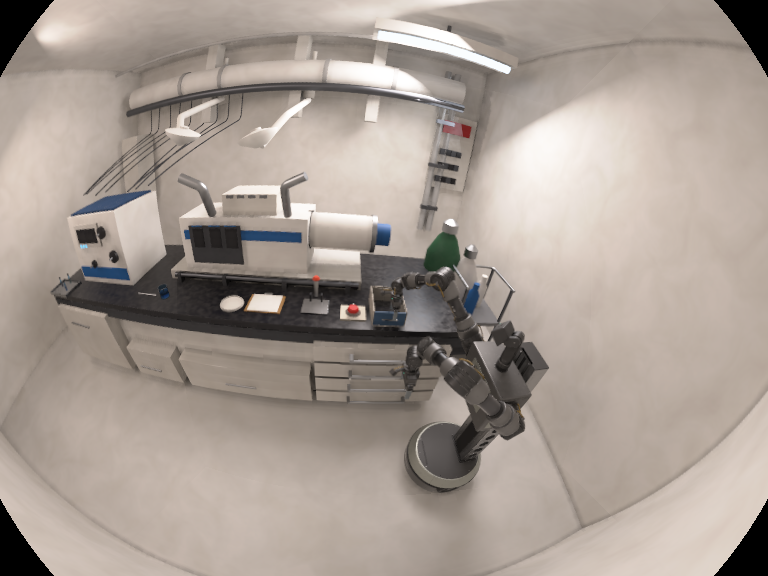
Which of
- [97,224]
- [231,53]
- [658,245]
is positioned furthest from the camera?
[231,53]

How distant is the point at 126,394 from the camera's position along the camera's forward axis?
1485 millimetres

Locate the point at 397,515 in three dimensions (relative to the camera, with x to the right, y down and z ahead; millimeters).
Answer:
(91, 1529, 1310)

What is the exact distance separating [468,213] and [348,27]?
322.4 centimetres

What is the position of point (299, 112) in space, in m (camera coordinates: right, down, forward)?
(-1.132, -2.351, 2.871)

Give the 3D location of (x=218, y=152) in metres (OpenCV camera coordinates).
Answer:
(-2.642, -2.163, 3.251)

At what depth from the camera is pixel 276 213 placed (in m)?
1.732

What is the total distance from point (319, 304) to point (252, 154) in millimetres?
3144

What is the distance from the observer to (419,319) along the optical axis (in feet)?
5.986

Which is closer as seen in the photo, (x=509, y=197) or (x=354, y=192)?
(x=509, y=197)

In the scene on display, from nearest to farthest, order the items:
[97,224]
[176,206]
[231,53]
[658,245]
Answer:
[658,245], [97,224], [231,53], [176,206]

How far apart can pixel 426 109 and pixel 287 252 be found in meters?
3.135

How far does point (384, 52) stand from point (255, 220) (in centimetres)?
286.4

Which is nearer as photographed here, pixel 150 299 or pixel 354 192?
pixel 150 299

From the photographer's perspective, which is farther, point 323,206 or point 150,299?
point 323,206

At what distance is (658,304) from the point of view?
101.1cm

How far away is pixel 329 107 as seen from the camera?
3.173 meters

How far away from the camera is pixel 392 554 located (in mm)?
1057

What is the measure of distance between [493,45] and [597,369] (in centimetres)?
343.8

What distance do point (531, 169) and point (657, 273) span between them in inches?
70.28

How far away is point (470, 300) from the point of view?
89.28 inches

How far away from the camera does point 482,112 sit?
129.42 inches

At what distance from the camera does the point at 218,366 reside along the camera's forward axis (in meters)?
1.659
